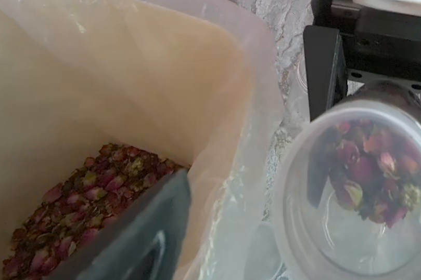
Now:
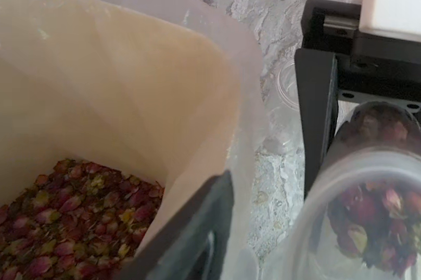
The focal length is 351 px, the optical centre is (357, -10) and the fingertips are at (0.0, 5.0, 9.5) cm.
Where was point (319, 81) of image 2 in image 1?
[323, 56]
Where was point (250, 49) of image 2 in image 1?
[261, 36]
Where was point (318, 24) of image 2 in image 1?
[327, 5]
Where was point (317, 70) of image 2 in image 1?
[321, 46]
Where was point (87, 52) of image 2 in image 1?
[119, 43]
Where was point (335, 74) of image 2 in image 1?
[340, 50]
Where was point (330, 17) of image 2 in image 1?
out of view
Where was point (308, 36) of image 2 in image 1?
[318, 18]
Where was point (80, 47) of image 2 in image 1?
[113, 39]
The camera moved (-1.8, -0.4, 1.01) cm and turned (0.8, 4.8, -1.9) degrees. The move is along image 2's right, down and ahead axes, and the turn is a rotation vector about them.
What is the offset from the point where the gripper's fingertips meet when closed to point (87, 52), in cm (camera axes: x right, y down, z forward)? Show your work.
Same point in image 1: (119, 43)
Lens distortion: small
With the camera's turn undone = (119, 43) rotated by (-0.8, -4.8, 1.9) degrees = (71, 43)
Shift in x = 71 − 87 = -16 px
Pixels from centre = 71 − 357 = -286 px
Depth = (focal length × move right − pixels from centre × move ahead) ÷ shift = (351 × (-1.8) − (-286) × 1.01) ÷ (-16) = (-631.8 − (-288.86)) ÷ (-16) = -342.94 ÷ (-16) = 21.4 cm
Right of the camera ≈ -16.5 cm
Down from the camera ≈ 3.5 cm
Offset = (right, down, depth) − fingertips = (-16.5, 3.5, 21.4) − (0.0, 5.0, 9.5) = (-16.5, -1.5, 11.9) cm
Is that point where the fingertips would close? no
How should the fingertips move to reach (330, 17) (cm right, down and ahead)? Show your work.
Same point in image 1: out of view, so can't triangulate
Depth ≈ 18.5 cm
Right of the camera = (x − centre x) × depth ÷ focal length = (330 − 357) × 18.5 ÷ 351 = -1.4 cm
Down from the camera = (y − centre y) × depth ÷ focal length = (17 − (-10)) × 18.5 ÷ 351 = 1.4 cm
Offset = (right, down, depth) − fingertips = (-1.4, 1.4, 18.5) − (0.0, 5.0, 9.5) = (-1.4, -3.6, 9.0) cm
Is that point where the fingertips would close? no
